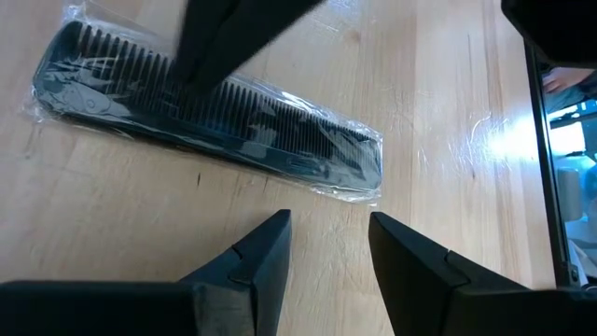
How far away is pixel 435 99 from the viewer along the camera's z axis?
0.194 meters

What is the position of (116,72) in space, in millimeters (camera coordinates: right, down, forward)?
(-53, -28, 86)

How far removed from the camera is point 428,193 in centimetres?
16.8

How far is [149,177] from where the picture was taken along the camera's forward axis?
0.086 metres

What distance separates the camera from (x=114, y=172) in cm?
8.1

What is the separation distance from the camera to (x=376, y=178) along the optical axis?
145 mm

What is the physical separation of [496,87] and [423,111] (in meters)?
0.129

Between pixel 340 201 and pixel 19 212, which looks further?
pixel 340 201

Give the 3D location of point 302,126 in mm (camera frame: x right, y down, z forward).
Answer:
(1, -18, 123)

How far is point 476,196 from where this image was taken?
198 millimetres

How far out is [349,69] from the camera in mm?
152

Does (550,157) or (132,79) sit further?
(550,157)

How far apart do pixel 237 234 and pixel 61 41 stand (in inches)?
2.87

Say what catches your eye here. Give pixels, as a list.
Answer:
- clear packet (215, 121)

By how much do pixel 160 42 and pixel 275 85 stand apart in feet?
0.142

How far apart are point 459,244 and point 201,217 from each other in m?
0.150

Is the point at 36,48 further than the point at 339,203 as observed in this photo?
No

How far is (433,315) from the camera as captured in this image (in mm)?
64
